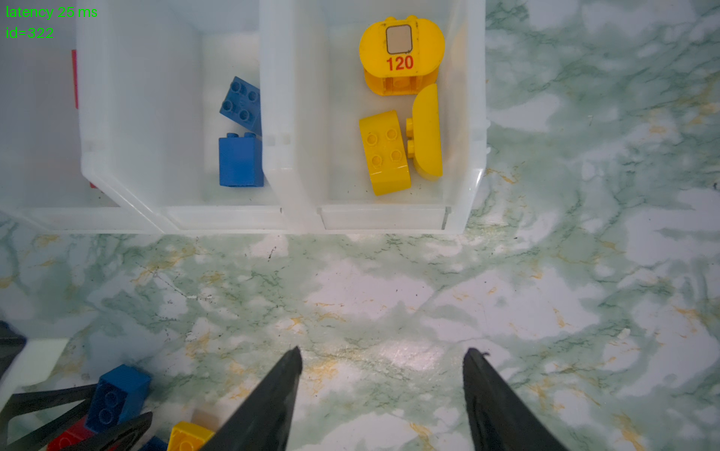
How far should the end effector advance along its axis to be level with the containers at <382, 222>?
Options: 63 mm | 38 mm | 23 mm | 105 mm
105 mm
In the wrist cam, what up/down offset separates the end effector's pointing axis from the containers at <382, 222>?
1 mm up.
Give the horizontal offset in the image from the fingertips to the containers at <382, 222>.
4 mm to the right.
